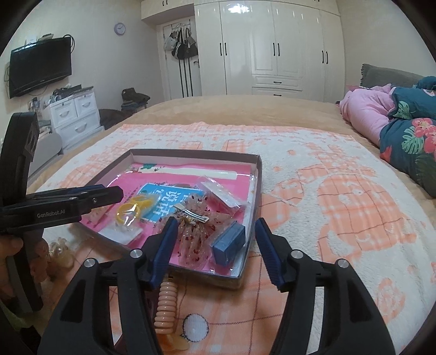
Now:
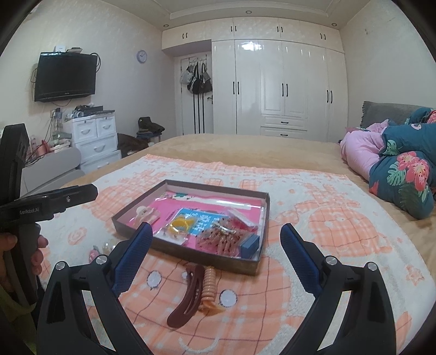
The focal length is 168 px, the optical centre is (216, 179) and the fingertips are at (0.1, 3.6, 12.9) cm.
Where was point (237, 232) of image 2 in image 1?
[212, 218]
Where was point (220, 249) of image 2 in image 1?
[183, 249]
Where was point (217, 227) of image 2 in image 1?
[180, 213]
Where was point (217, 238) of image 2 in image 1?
[180, 231]
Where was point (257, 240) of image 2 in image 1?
[241, 233]
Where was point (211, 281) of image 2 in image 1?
[168, 304]
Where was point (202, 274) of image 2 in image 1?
[156, 292]
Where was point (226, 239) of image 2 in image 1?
[193, 234]
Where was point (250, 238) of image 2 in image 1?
[230, 231]
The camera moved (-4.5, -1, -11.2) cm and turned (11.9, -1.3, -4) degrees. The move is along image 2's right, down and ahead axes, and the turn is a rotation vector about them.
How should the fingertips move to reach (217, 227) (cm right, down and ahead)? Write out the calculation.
In image 1: (180, 213)
Lens distortion: small
Without the rotation = (180, 213) rotated by (-11.9, 1.3, 4) degrees = (178, 248)
Disparity in x = 178 - 217 = -39 px
Pixels from centre = 178 - 216 = -38 px
Depth = (focal length * move right - pixels from centre * move ahead) / disparity = (168 * (-4.5) - (-38) * (-11.2)) / (-39) = (-756 - 425.6) / (-39) = -1181.6 / (-39) = 30.3 cm
Right of the camera ~ 0.1 cm
Down from the camera ~ 8.9 cm
From the fingertips = (right, down, depth) - fingertips = (0.1, 8.9, 30.3) - (0.1, 3.6, 12.9) = (0.0, 5.3, 17.4) cm
Would the fingertips close on that exact spot? no
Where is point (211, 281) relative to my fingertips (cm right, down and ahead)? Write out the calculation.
In image 1: (168, 304)
Lens distortion: too large to triangulate
Depth ~ 20.7 cm
Right of the camera ~ -0.6 cm
Down from the camera ~ 14.4 cm
From the fingertips = (right, down, depth) - fingertips = (-0.6, 14.4, 20.7) - (0.1, 3.6, 12.9) = (-0.7, 10.8, 7.8) cm
Would the fingertips close on that exact spot? no
